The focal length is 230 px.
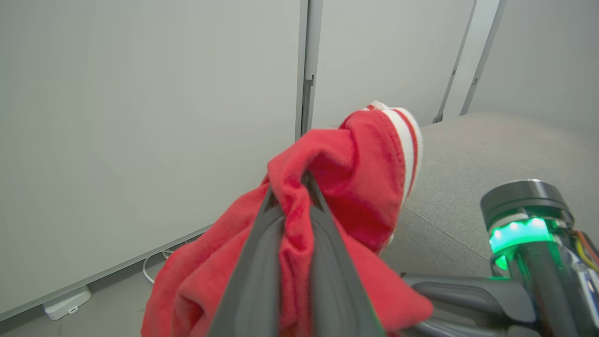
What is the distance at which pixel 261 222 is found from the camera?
76mm

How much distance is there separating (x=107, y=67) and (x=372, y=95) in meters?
0.861

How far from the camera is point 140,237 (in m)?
0.591

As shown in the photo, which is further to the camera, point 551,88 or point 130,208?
point 551,88

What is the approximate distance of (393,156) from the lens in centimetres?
10.2

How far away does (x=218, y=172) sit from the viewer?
66.1 centimetres

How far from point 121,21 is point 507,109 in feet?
5.243

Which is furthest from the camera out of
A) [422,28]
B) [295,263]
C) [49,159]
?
[422,28]

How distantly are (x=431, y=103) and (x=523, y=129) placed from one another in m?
0.597

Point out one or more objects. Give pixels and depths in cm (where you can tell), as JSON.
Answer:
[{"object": "red garment", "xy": [365, 173]}, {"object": "seat", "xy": [468, 178], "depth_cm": 47.0}]

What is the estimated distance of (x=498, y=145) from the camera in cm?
61.5

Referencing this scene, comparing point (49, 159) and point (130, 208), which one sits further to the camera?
point (130, 208)

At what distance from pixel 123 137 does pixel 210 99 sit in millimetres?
205

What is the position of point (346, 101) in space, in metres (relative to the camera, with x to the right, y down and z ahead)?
(0.181, -0.233, 0.871)

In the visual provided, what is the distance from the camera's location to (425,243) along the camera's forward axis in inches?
15.34

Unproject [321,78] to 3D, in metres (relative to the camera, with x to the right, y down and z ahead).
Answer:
(0.073, -0.274, 0.749)

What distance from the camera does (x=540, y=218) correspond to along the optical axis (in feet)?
0.372

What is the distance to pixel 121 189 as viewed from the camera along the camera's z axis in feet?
1.697
